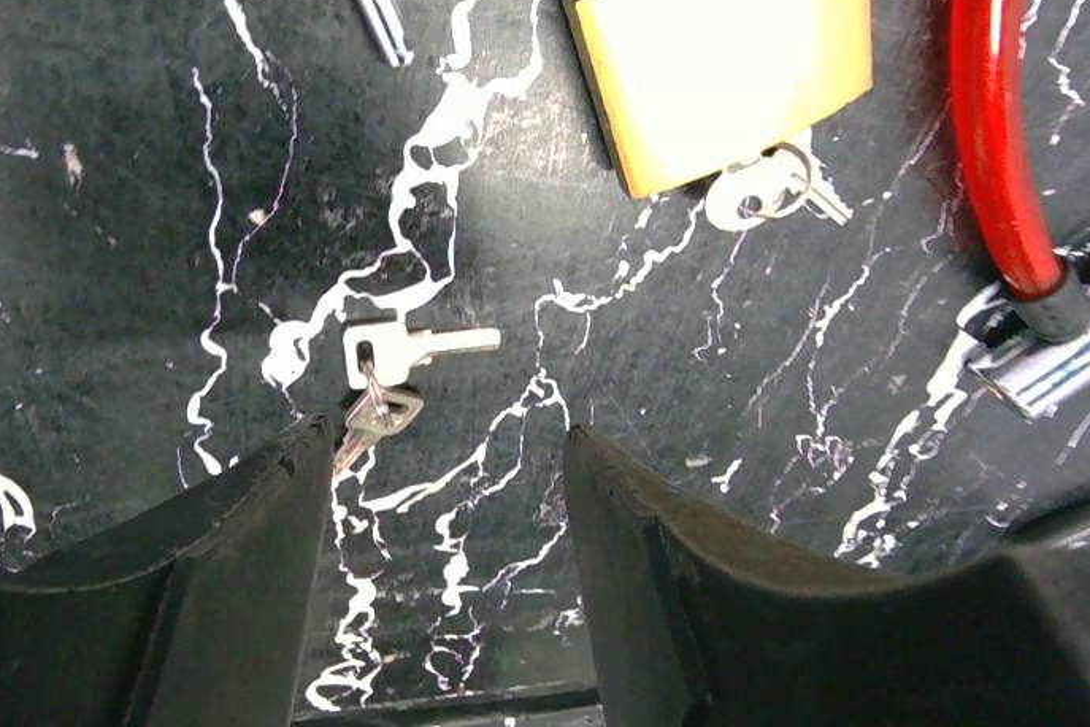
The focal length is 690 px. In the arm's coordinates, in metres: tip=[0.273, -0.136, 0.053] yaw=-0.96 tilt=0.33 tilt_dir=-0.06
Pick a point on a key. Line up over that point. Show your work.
Key: at (400, 350)
Spot straight below the gripper: (417, 340)
Gap right in the picture ≈ -0.004 m
Gap up in the picture ≈ -0.002 m
Picture right, in the arm's axes = (cos(yaw), sin(yaw)) = (cos(-0.96), sin(-0.96)) = (0.574, -0.819)
Picture up, in the arm's axes = (-sin(yaw), cos(yaw)) = (0.819, 0.574)
Move = gap right · picture right + gap up · picture up = -0.004 · (0.574, -0.819) + (-0.002) · (0.819, 0.574) = (-0.004, 0.002) m
Goal = tip + move = (0.273, -0.136) + (-0.004, 0.002) = (0.269, -0.134) m
Length of the move = √((-0.004)² + 0.002²) = 0.004 m
Lined up already (within 0.02 m)? 0.004 < 0.02, so yes
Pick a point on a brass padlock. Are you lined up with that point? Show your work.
Brass padlock: at (722, 48)
Spot straight below the gripper: (417, 340)
Gap right in the picture ≈ 0.059 m
Gap up in the picture ≈ 0.072 m
Picture right, in the arm's axes = (cos(yaw), sin(yaw)) = (cos(-0.96), sin(-0.96)) = (0.574, -0.819)
Picture up, in the arm's axes = (-sin(yaw), cos(yaw)) = (0.819, 0.574)
Move = gap right · picture right + gap up · picture up = 0.059 · (0.574, -0.819) + 0.072 · (0.819, 0.574) = (0.093, -0.007) m
Goal = tip + move = (0.273, -0.136) + (0.093, -0.007) = (0.366, -0.143) m
Length of the move = √(0.093² + (-0.007)²) = 0.093 m
Lined up (within 0.02 m)? 0.093 ≥ 0.02, so no
